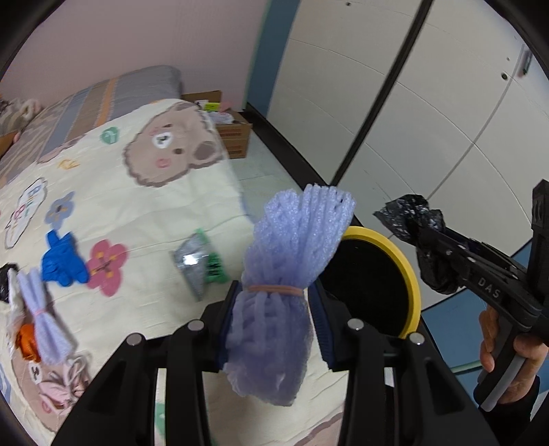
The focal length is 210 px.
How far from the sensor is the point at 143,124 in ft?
1.21

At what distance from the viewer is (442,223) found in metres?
0.17

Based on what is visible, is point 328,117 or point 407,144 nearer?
point 407,144

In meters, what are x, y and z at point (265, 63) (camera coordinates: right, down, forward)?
(-0.065, -1.184, 1.116)

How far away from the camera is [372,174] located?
80.5 centimetres

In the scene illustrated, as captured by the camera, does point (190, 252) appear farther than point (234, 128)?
No

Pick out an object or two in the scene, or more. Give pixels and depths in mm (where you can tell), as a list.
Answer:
- quilt (144, 220): 259 mm
- orange scrap (26, 343)

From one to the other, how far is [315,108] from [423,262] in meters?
1.04

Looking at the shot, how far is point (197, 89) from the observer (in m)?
1.25

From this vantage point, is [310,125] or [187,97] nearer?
[310,125]

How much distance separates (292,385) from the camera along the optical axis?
76 mm

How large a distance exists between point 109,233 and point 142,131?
256 millimetres

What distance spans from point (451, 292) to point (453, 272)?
0.02m

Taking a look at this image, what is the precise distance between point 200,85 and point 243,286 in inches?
66.71

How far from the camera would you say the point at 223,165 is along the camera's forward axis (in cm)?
32.8

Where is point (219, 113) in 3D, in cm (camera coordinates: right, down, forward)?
(-32.5, -70.1, 106.0)

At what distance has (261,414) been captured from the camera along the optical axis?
15.8 centimetres

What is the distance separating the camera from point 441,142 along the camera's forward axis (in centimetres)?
49.4
